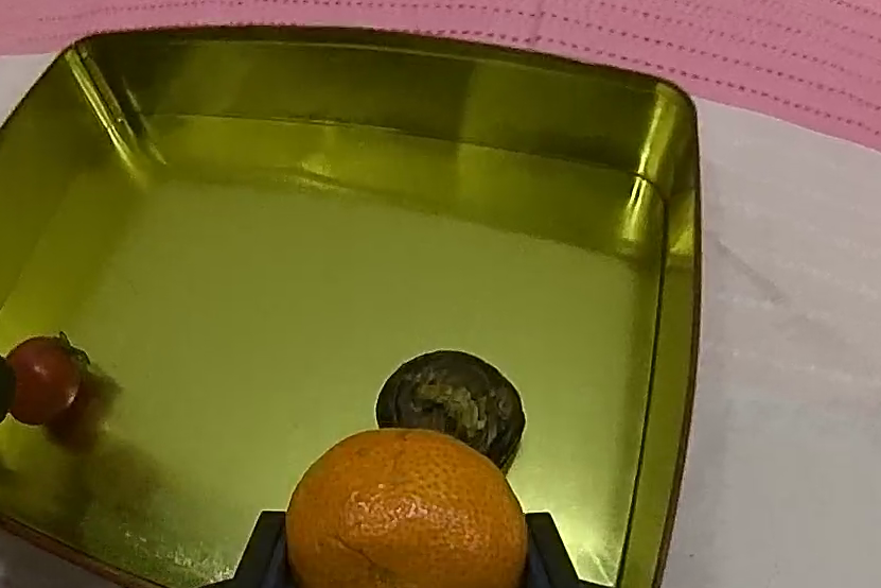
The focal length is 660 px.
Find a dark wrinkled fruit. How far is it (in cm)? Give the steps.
Location: (451, 393)
Endpoints: (389, 377), (523, 425)
Apparent span = sqrt((523 - 389)**2 + (425 - 377)**2) = 142 px
Actual span ~ 3.7 cm
Distance from the camera = focal length * actual span / apparent span = 660 * 3.7 / 142 = 17.2 cm
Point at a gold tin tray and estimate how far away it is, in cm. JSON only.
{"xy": [250, 220], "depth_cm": 22.9}
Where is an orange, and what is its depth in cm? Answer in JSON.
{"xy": [404, 526], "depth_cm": 9.8}
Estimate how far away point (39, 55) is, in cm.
29.8
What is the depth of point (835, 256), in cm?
20.1
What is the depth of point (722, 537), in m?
0.167
